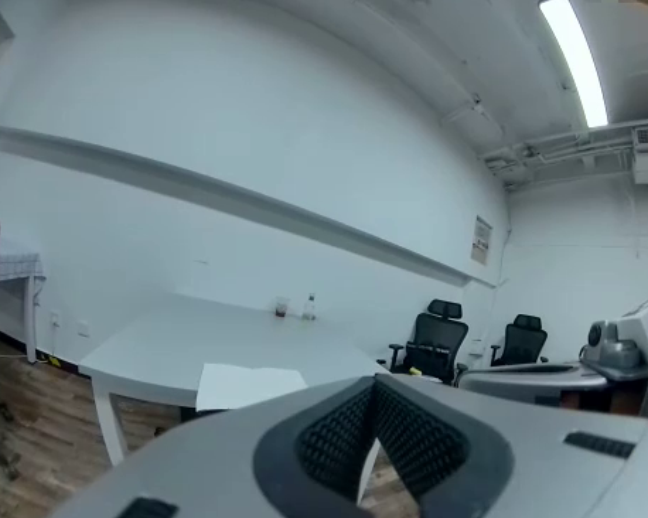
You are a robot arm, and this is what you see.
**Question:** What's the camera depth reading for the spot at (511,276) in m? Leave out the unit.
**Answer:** 2.25

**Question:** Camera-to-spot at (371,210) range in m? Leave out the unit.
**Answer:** 1.62

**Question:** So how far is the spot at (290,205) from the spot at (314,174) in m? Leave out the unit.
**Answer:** 0.27

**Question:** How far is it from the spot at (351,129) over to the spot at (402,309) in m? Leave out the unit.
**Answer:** 1.66

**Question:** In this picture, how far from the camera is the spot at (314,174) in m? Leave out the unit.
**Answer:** 1.46

